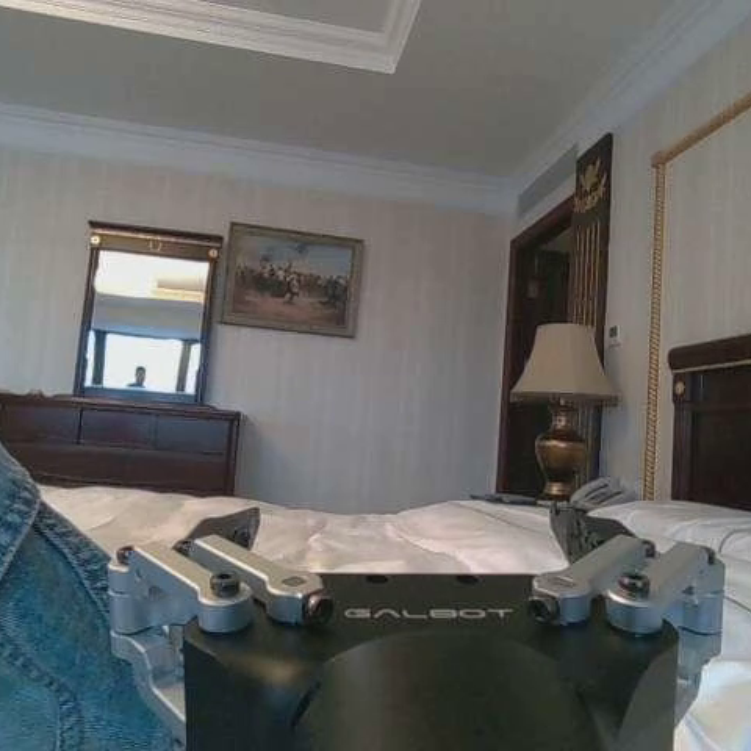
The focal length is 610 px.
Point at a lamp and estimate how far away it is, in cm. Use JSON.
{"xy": [564, 368], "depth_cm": 243.0}
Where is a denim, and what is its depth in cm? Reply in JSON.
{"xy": [0, 664], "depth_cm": 22.1}
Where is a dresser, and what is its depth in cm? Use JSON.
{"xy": [69, 438], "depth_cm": 295.4}
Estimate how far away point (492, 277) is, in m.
3.928
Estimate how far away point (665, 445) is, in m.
2.209
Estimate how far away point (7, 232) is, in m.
3.418
